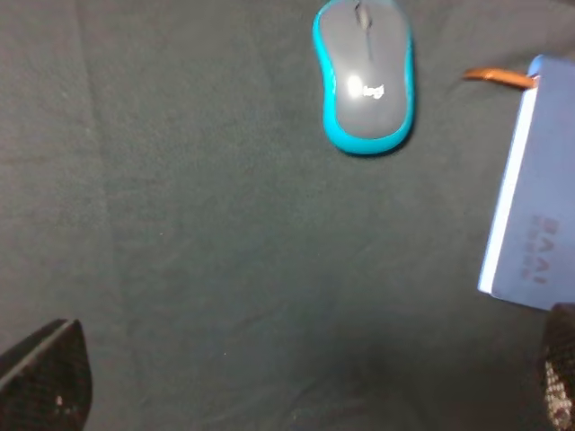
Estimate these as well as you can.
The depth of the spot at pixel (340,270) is 354mm.
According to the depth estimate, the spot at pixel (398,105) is 325mm from the camera.
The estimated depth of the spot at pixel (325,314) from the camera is 352mm.
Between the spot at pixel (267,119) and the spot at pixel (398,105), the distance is 84mm.
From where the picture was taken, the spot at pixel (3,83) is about 340mm away.
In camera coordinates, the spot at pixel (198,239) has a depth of 347mm.
